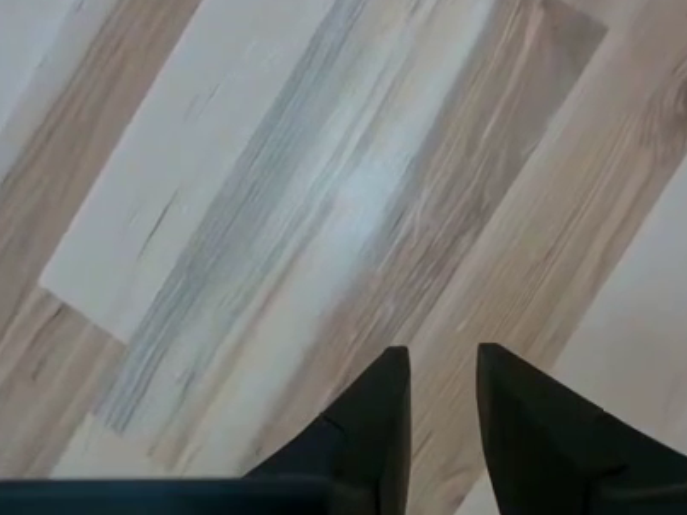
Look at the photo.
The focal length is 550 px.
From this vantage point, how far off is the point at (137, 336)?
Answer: About 8.3 inches
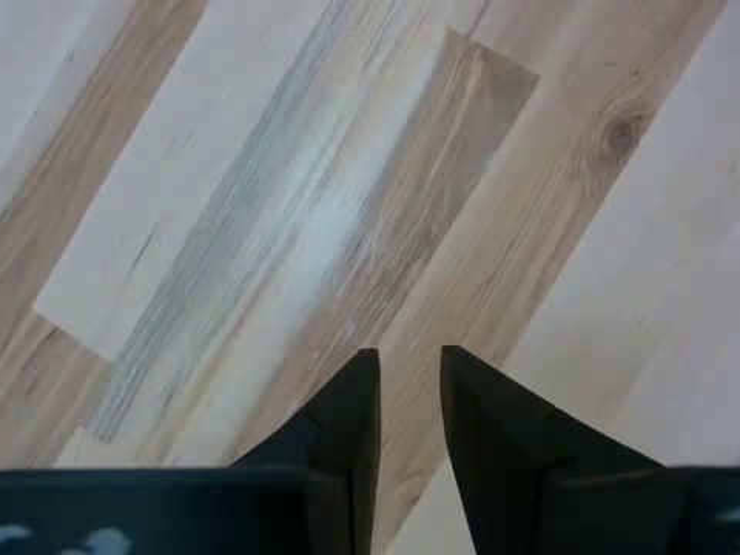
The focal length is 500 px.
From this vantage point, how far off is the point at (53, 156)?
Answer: About 8.2 inches
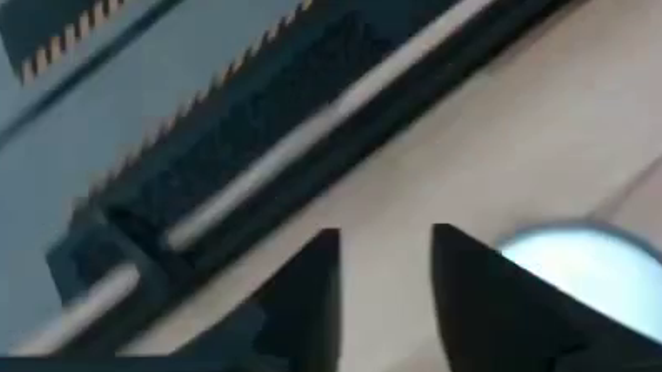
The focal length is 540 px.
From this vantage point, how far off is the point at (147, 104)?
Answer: About 64.0 inches
